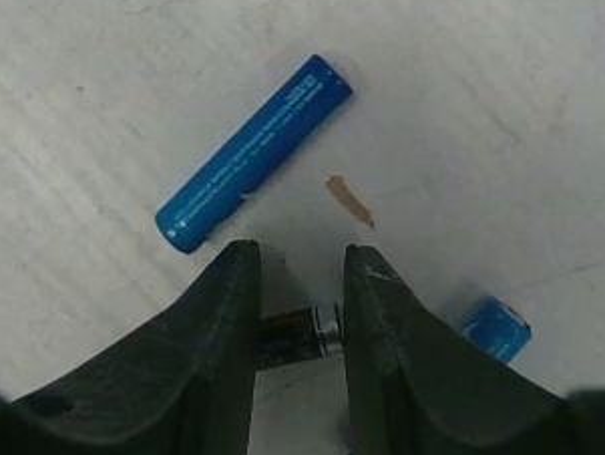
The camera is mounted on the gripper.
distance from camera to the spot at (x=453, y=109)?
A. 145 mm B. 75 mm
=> A
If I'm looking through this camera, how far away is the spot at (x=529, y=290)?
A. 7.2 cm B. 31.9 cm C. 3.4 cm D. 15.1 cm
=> D
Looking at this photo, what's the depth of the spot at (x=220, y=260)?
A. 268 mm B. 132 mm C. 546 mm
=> B
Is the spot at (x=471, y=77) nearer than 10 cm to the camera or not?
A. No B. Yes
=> A
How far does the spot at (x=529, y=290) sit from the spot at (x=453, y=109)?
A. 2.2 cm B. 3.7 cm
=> B
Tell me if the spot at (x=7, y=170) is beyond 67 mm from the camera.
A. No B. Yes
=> B
